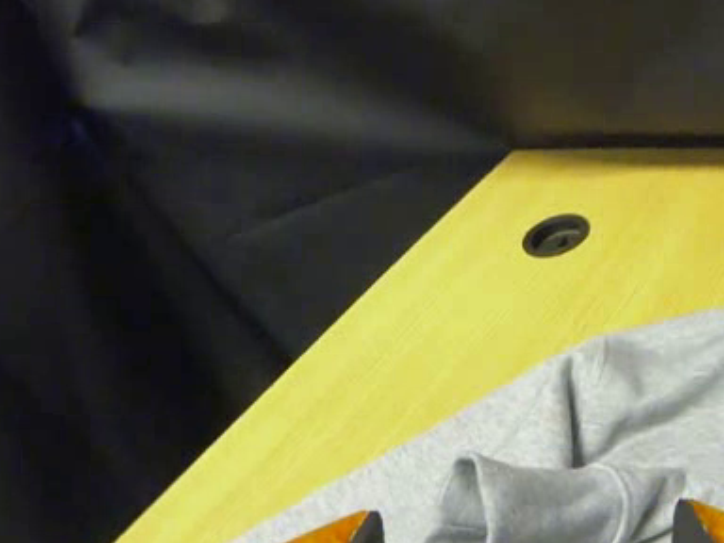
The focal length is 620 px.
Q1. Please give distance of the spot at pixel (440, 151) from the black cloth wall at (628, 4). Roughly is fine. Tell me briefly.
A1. 273 millimetres or so.

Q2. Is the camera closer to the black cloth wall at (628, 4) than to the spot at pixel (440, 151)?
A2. yes

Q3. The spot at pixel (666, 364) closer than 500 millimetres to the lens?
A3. yes

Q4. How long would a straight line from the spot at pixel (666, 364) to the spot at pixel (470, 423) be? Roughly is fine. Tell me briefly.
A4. Looks like 119 millimetres.

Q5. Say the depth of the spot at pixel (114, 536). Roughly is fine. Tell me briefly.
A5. Somewhere near 833 millimetres.

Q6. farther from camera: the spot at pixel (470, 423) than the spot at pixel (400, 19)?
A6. no

